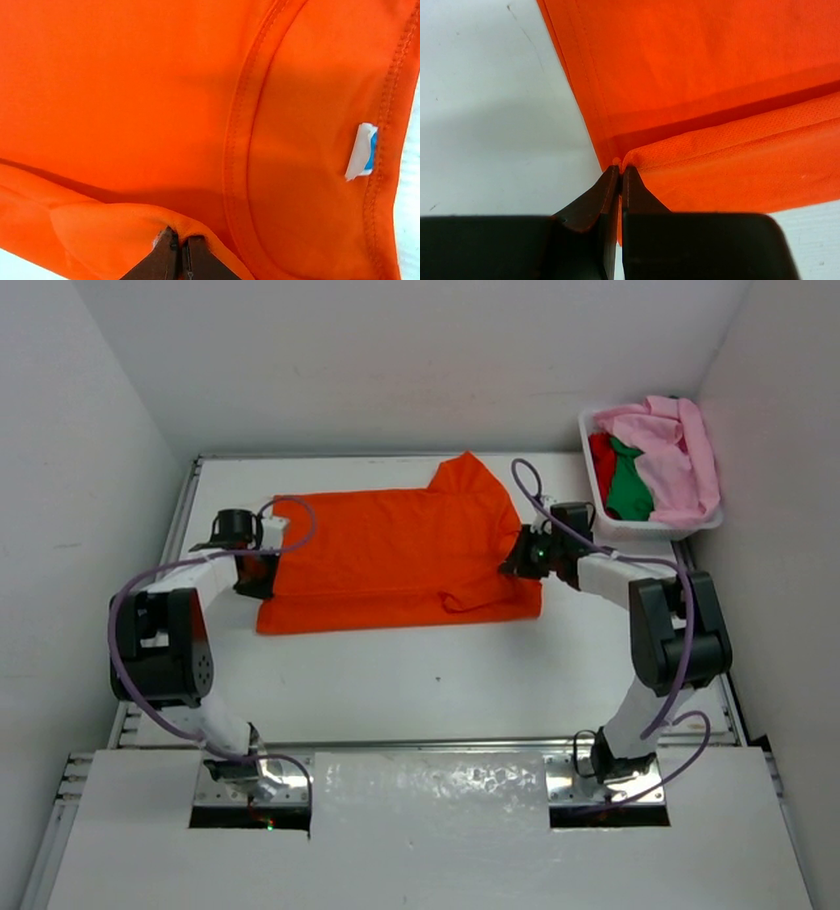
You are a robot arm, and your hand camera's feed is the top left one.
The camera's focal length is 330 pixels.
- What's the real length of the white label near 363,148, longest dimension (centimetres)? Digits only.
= 2.6
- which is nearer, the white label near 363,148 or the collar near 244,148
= white label
